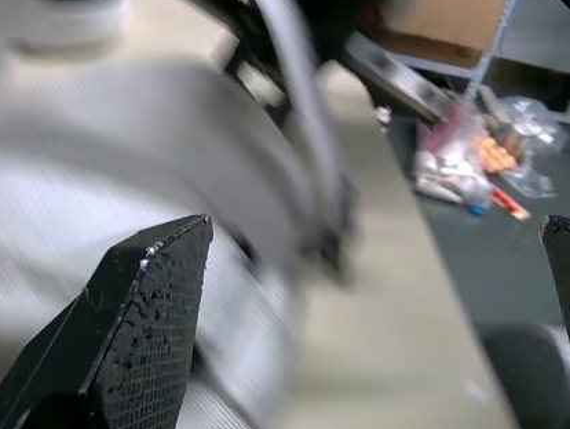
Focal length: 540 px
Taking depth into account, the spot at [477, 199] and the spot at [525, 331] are 1116 mm apart.
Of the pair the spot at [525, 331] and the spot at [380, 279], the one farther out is the spot at [525, 331].
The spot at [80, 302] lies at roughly 70 mm from the camera.
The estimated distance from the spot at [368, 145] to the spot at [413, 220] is 59 mm.
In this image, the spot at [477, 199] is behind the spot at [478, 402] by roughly 1219 mm.
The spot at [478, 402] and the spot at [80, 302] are 159 mm apart.
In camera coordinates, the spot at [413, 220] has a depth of 254 mm.
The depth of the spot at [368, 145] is 293 mm.
